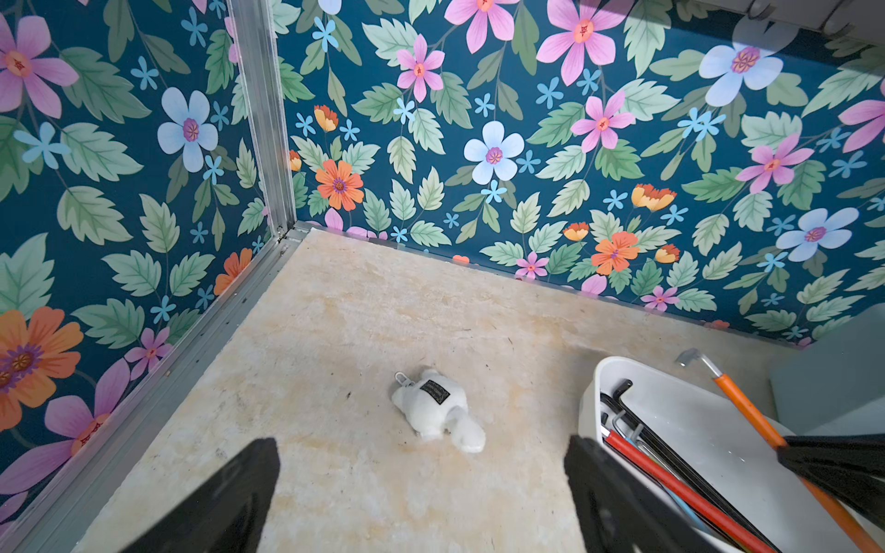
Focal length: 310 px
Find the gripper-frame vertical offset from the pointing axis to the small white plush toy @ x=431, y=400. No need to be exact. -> down: 17 centimeters
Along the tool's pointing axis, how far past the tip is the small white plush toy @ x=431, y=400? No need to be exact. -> about 17 centimeters
